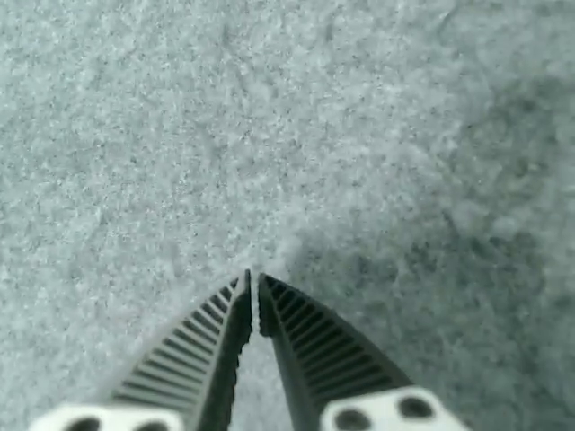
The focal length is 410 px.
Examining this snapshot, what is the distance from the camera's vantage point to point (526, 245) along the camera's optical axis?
141mm

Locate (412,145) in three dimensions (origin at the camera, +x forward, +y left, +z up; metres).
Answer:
(0.158, -0.052, 0.026)

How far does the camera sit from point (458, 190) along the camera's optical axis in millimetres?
151

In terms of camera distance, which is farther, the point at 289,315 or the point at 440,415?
the point at 289,315

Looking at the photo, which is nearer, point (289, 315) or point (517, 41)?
point (289, 315)

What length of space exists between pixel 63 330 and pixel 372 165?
158 mm

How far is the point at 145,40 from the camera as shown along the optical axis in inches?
8.11

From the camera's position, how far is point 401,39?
0.166 metres

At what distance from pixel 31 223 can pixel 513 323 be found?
0.217 m

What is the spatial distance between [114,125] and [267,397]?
0.145 m

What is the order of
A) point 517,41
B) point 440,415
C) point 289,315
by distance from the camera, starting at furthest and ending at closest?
point 517,41 → point 289,315 → point 440,415

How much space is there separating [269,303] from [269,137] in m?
0.083

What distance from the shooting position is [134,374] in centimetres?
8.7

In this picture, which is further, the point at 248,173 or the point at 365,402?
the point at 248,173

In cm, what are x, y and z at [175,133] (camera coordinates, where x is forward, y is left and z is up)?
(19.1, 4.8, 3.7)

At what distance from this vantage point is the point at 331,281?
157 millimetres

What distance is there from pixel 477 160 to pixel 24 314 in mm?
213

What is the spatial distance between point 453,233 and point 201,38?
0.467ft

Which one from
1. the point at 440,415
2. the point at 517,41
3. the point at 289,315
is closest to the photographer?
the point at 440,415

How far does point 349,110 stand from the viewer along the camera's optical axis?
0.551 feet

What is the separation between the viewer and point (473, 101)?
155mm

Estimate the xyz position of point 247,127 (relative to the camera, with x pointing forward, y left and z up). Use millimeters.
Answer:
(181, 14, 38)

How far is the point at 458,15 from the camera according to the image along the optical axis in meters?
0.161
